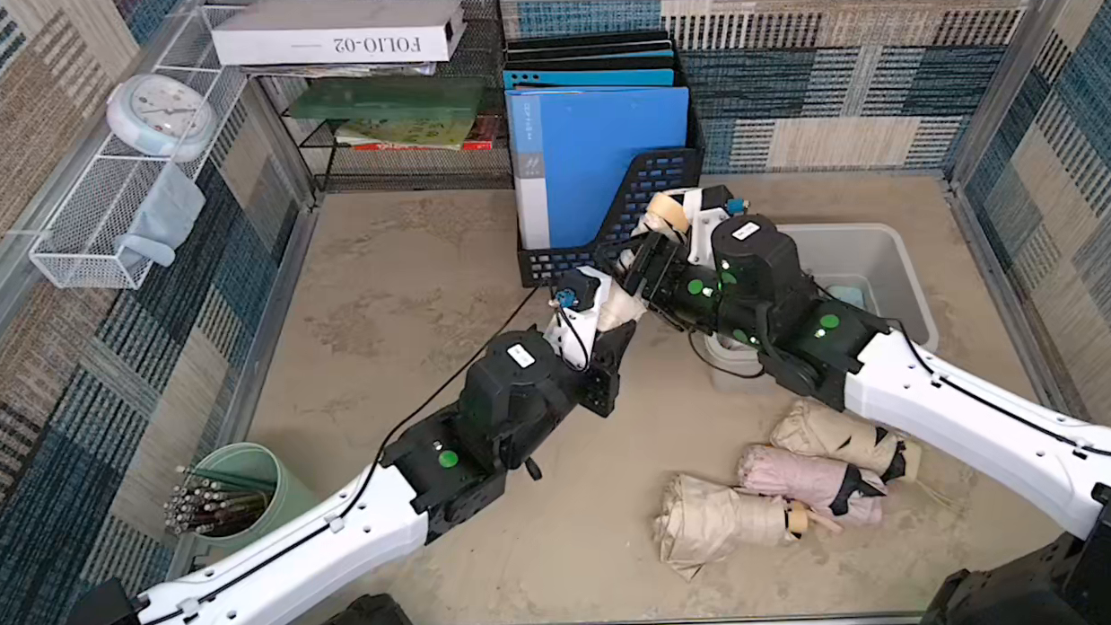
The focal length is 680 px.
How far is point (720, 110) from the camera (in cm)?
116.7
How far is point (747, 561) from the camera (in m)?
0.823
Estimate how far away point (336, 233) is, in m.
1.169
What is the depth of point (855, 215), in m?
1.189
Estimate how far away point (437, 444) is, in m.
0.558
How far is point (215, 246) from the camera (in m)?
0.991
